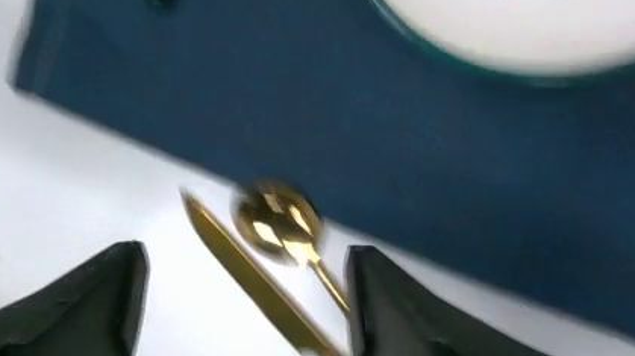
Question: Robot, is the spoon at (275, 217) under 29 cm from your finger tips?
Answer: yes

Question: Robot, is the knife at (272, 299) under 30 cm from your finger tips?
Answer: yes

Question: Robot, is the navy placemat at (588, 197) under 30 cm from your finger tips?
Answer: yes

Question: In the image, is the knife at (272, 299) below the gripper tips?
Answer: yes

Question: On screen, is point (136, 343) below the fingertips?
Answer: yes

